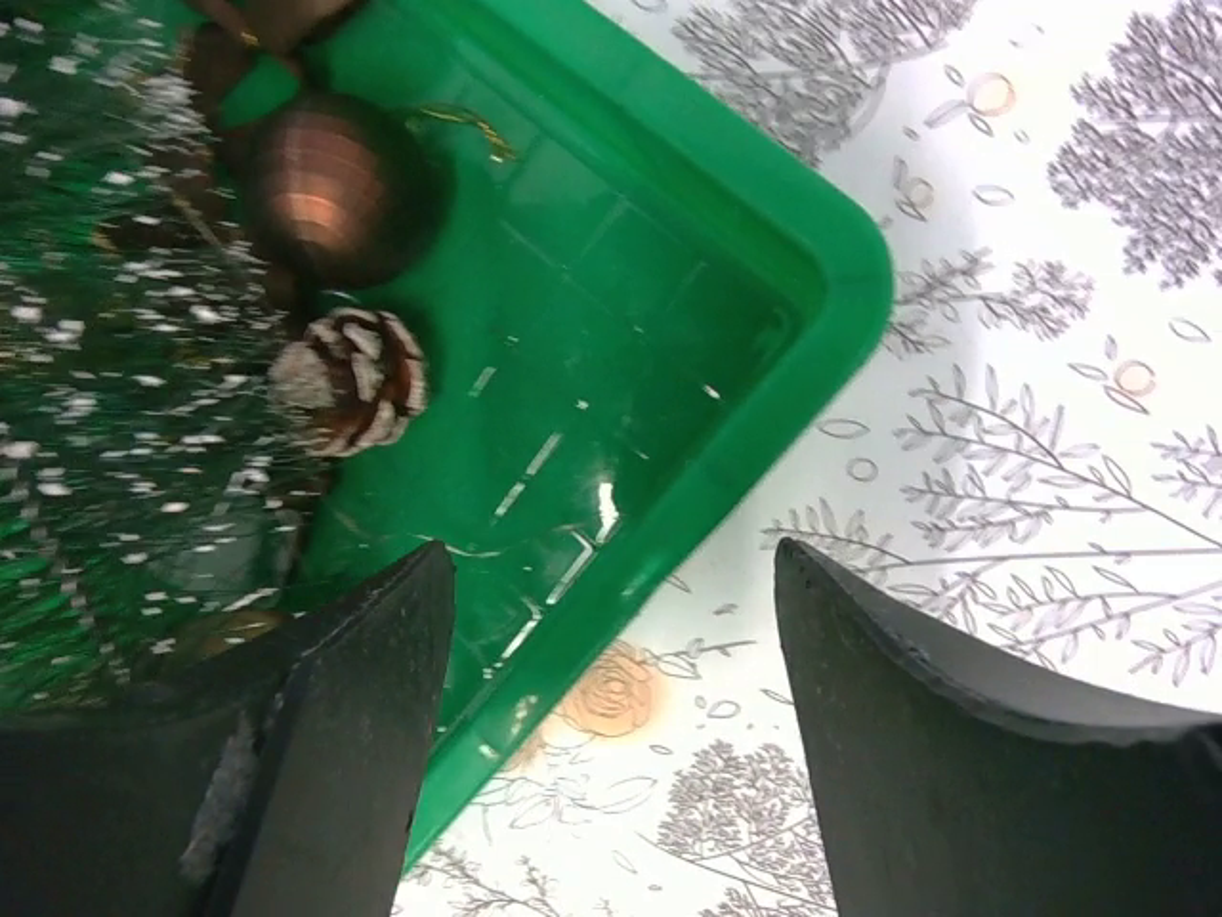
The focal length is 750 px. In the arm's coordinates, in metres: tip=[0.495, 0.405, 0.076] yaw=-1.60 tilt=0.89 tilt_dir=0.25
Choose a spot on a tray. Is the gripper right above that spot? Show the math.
Tray: at (642, 300)
Going straight down, the gripper lands at: (609, 564)
Gap right in the picture ≈ -0.009 m, ignoring height (the point only appears right of the landing spot because of the viewpoint)
Gap up in the picture ≈ 0.061 m
Picture right, in the arm's axes = (cos(yaw), sin(yaw)) = (cos(-1.60), sin(-1.60)) = (-0.029, -1.000)
Picture up, in the arm's axes = (-sin(yaw), cos(yaw)) = (1.000, -0.029)
Move = gap right × picture right + gap up × picture up = -0.009 × (-0.029, -1.000) + 0.061 × (1.000, -0.029) = (0.061, 0.007) m
New position = tip + move = (0.495, 0.405) + (0.061, 0.007) = (0.556, 0.412) m
Distance to move = √(0.061² + 0.007²) = 0.061 m
Lined up (within 0.02 m)? 0.061 ≥ 0.02, so no
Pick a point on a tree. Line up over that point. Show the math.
Tree: at (1142, 153)
Going straight down, the gripper lands at: (609, 564)
Gap right in the picture ≈ 0.106 m
Gap up in the picture ≈ 0.085 m
Picture right, in the arm's axes = (cos(yaw), sin(yaw)) = (cos(-1.60), sin(-1.60)) = (-0.029, -1.000)
Picture up, in the arm's axes = (-sin(yaw), cos(yaw)) = (1.000, -0.029)
Move = gap right × picture right + gap up × picture up = 0.106 × (-0.029, -1.000) + 0.085 × (1.000, -0.029) = (0.082, -0.108) m
New position = tip + move = (0.495, 0.405) + (0.082, -0.108) = (0.577, 0.297) m
Distance to move = √(0.082² + (-0.108)²) = 0.136 m
Lined up before the move (within 0.02 m)? 0.136 ≥ 0.02, so no
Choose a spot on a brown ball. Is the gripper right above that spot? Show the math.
Brown ball: at (346, 191)
Going straight down, the gripper lands at: (609, 564)
Gap right in the picture ≈ -0.071 m
Gap up in the picture ≈ 0.085 m
Picture right, in the arm's axes = (cos(yaw), sin(yaw)) = (cos(-1.60), sin(-1.60)) = (-0.029, -1.000)
Picture up, in the arm's axes = (-sin(yaw), cos(yaw)) = (1.000, -0.029)
Move = gap right × picture right + gap up × picture up = -0.071 × (-0.029, -1.000) + 0.085 × (1.000, -0.029) = (0.087, 0.069) m
New position = tip + move = (0.495, 0.405) + (0.087, 0.069) = (0.582, 0.474) m
Distance to move = √(0.087² + 0.069²) = 0.111 m
Lined up (within 0.02 m)? 0.111 ≥ 0.02, so no
